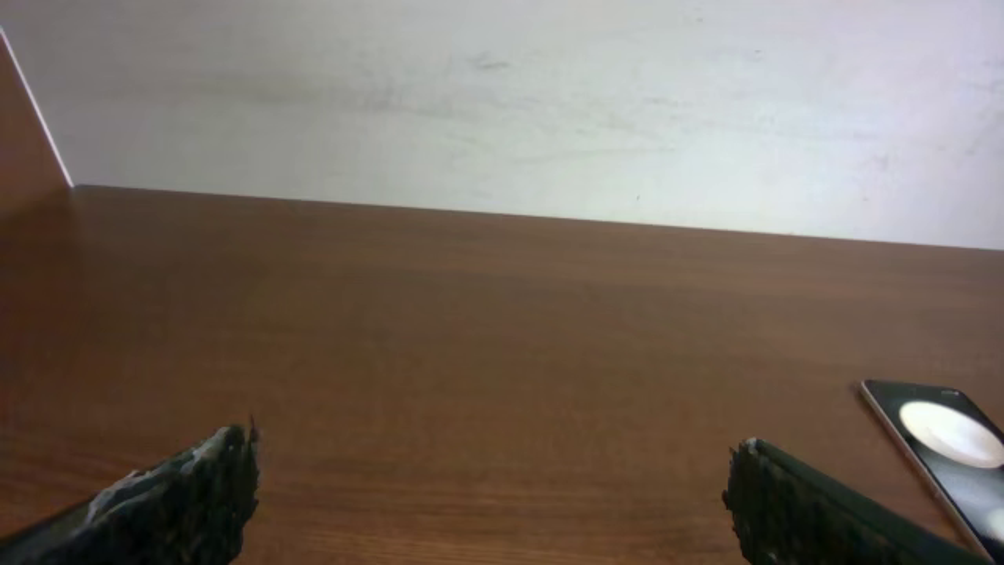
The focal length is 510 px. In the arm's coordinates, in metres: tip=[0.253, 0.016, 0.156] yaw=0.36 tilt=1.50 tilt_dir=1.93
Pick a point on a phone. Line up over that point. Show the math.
Phone: pixel (946, 433)
Going straight down, the gripper lands: below the image
Offset right in the image ≈ 0.304 m
Offset up in the image ≈ 0.176 m
Image right, in the arm's axes = (cos(yaw), sin(yaw)) = (cos(0.36), sin(0.36)) = (0.936, 0.352)
Image up, in the arm's axes = (-sin(yaw), cos(yaw)) = (-0.352, 0.936)
Move = offset right × image right + offset up × image up = 0.304 × (0.936, 0.352) + 0.176 × (-0.352, 0.936) = (0.223, 0.272) m
Goal = tip + move = (0.253, 0.016) + (0.223, 0.272) = (0.476, 0.288) m
Length of the move = √(0.223² + 0.272²) = 0.352 m
Lined up before the move (within 0.02 m)? 0.352 ≥ 0.02, so no
